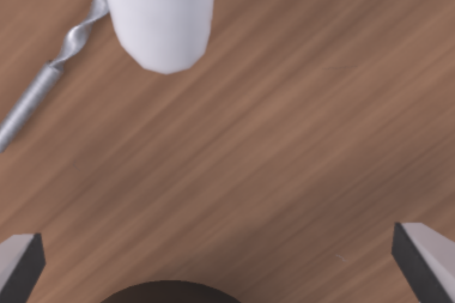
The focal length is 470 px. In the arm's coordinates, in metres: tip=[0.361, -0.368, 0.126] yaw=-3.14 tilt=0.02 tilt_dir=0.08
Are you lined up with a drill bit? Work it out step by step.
Drill bit: at (47, 77)
Where the gripper would land: (219, 169)
Error right in the picture ≈ -0.041 m
Error up in the picture ≈ 0.028 m
Picture right, in the arm's axes = (cos(yaw), sin(yaw)) = (cos(-3.14), sin(-3.14)) = (-1.000, -0.002)
Picture up, in the arm's axes = (-sin(yaw), cos(yaw)) = (0.002, -1.000)
Move = error right × picture right + error up × picture up = -0.041 × (-1.000, -0.002) + 0.028 × (0.002, -1.000) = (0.041, -0.028) m
New position = tip + move = (0.361, -0.368) + (0.041, -0.028) = (0.402, -0.396) m
Length of the move = √(0.041² + (-0.028)²) = 0.050 m
Lined up (within 0.02 m)? 0.050 ≥ 0.02, so no
